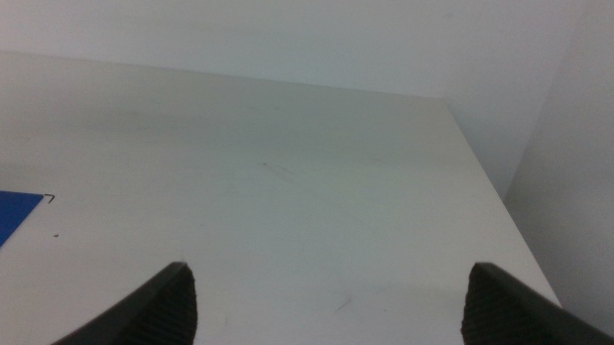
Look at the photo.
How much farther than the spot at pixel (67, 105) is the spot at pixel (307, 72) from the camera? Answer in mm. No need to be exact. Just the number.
133
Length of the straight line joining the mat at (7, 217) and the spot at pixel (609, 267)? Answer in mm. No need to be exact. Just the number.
596
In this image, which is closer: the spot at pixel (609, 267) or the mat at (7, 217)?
mat at (7, 217)
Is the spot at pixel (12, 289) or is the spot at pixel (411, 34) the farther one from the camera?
spot at pixel (411, 34)
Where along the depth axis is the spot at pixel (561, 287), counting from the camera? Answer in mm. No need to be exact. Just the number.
582
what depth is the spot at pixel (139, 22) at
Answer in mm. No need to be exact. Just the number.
612
